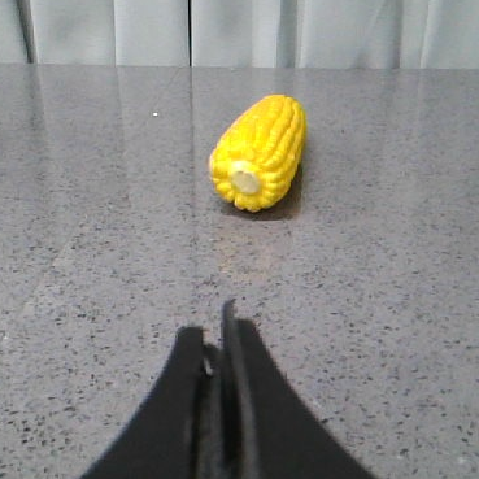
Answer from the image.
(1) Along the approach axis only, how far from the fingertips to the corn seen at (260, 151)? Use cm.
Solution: 26.0 cm.
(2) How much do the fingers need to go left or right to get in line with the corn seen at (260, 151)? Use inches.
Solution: Right 1.0 in.
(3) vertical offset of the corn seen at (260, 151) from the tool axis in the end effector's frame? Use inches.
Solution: Down 1.3 in.
